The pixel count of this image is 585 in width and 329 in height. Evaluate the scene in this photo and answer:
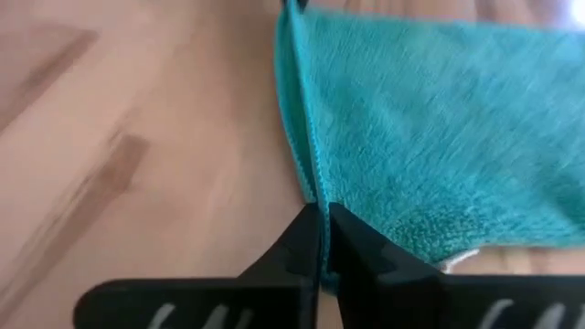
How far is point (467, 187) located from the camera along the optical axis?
133 mm

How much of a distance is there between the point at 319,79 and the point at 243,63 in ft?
0.14

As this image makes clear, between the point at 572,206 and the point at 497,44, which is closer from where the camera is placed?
the point at 572,206

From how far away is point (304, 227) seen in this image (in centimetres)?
8.4

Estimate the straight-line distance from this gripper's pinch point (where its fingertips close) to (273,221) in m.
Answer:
0.02

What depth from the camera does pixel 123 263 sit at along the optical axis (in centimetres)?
9.9

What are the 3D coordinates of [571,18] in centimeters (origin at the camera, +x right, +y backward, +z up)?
(23.0, -24.4, 12.2)

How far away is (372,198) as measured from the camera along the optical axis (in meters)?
0.12

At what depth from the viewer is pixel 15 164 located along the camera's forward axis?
0.366 feet

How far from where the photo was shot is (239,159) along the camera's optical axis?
5.02 inches

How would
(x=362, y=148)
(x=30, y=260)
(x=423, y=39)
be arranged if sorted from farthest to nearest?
(x=423, y=39) > (x=362, y=148) > (x=30, y=260)

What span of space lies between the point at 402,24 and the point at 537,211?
13.1 centimetres

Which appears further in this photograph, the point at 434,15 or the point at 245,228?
the point at 434,15

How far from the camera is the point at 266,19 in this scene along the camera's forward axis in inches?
7.12

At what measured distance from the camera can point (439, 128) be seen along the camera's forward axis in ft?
0.49

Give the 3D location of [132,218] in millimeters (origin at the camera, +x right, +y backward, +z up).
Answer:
(-59, -107, -19)

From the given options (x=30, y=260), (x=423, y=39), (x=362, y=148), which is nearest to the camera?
(x=30, y=260)

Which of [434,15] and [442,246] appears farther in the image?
[434,15]

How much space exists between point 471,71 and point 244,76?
0.439ft

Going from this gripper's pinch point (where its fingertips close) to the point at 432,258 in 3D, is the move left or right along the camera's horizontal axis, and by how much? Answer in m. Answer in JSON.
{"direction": "right", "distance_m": 0.043}

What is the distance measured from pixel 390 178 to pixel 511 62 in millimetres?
132

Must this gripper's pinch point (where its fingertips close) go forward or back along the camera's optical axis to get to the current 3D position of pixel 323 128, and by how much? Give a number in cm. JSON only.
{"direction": "forward", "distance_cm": 2.9}

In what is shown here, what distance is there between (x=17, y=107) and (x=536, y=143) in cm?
24.5

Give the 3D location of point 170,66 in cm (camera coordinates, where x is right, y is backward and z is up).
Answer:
(-6.3, -14.9, 5.0)

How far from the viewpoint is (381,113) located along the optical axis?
0.15m

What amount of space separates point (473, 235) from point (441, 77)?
9.4cm

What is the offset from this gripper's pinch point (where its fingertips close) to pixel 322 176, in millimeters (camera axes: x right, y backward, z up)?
(1, -13, 14)
